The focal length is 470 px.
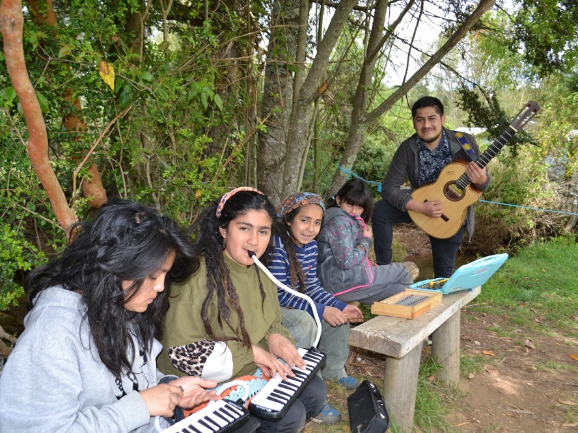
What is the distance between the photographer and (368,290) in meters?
3.15

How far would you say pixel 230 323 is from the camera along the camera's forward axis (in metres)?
2.00

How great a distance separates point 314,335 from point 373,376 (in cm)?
95

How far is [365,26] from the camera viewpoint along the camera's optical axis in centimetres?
466

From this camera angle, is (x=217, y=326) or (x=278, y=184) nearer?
(x=217, y=326)

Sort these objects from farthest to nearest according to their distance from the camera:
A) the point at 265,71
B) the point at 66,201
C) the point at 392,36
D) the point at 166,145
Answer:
the point at 392,36 → the point at 265,71 → the point at 166,145 → the point at 66,201

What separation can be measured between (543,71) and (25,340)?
5.46 metres

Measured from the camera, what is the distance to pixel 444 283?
2.93 meters

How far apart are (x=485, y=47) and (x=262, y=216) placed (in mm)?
5250

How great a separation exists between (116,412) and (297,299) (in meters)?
1.43

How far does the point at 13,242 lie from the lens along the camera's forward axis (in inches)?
79.9

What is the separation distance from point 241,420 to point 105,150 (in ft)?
5.30

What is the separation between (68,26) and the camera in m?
2.21

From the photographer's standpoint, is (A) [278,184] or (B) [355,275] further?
(A) [278,184]

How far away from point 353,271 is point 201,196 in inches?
44.1

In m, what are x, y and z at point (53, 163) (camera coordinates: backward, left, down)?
(-2.39, 1.21, -0.27)

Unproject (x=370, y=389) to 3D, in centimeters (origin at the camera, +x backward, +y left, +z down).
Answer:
(-237, -41, 88)

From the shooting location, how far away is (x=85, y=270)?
144cm

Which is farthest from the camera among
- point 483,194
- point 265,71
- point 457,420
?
point 483,194

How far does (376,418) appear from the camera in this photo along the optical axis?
2.20 metres

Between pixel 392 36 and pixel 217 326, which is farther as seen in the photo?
pixel 392 36

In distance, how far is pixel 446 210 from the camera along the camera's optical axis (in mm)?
3674

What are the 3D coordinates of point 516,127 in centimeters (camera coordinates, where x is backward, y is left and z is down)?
(-376, -184, -72)
